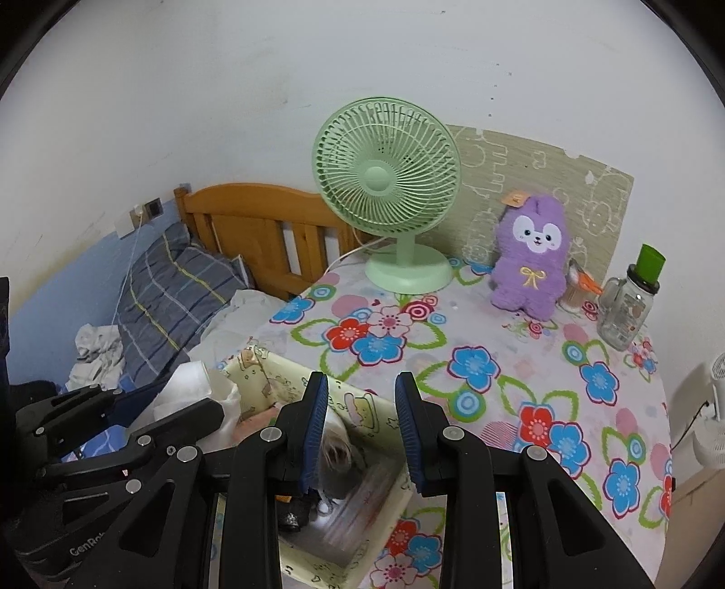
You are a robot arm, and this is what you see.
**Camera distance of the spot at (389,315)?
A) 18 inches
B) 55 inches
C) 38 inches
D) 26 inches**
A) 18 inches

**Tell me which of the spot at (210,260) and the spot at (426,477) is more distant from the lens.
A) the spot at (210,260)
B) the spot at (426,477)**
A) the spot at (210,260)

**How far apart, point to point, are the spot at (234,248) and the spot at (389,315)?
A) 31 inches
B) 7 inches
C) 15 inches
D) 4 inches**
A) 31 inches

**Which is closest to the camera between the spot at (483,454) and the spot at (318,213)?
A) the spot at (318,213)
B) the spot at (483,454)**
B) the spot at (483,454)

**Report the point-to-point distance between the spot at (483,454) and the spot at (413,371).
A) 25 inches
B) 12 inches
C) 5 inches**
B) 12 inches

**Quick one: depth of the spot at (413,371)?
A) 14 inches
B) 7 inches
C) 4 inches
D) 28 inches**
A) 14 inches

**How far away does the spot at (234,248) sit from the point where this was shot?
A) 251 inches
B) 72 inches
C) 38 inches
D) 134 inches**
C) 38 inches

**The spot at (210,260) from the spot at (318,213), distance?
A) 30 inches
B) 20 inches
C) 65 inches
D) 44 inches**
B) 20 inches

